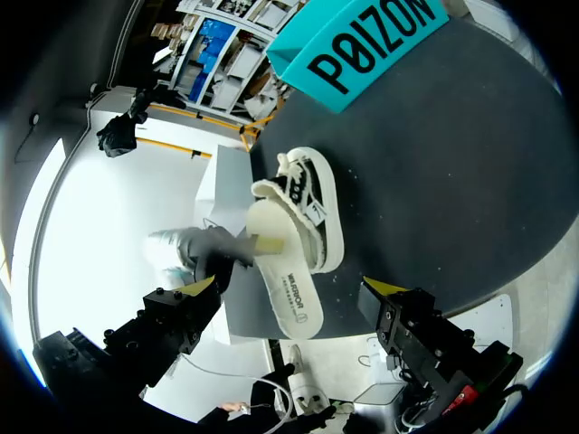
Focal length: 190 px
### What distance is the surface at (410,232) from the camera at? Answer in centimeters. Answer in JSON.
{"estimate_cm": 22.3}

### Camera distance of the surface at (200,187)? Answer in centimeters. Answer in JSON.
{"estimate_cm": 83.7}

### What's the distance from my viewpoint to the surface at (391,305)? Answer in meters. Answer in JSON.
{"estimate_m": 0.070}

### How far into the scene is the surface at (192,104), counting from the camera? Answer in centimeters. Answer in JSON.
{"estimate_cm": 184.3}

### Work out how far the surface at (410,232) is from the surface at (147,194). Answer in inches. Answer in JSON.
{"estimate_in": 78.7}

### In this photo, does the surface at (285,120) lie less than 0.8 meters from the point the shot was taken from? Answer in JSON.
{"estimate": true}

